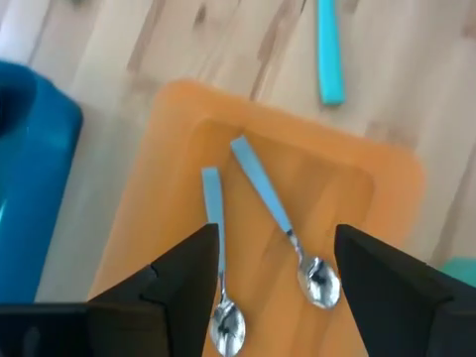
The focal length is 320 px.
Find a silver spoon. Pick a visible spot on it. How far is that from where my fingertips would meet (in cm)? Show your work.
Where the fingertips would meet: at (278, 237), depth ≈ 11.0 cm
Silver spoon: at (319, 283), depth ≈ 26.0 cm
Forward = object depth - fingertip depth = 26.0 - 11.0 = 15.0 cm
Right of the fingertips ≈ 4.7 cm
Down from the fingertips ≈ 6.3 cm
Total distance = sqrt(forward^2 + right^2 + down^2) = sqrt(15.0^2 + 4.7^2 + 6.3^2) = 16.9 cm
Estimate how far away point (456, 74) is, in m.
0.268
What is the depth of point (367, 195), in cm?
27.1
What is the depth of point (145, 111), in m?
0.290
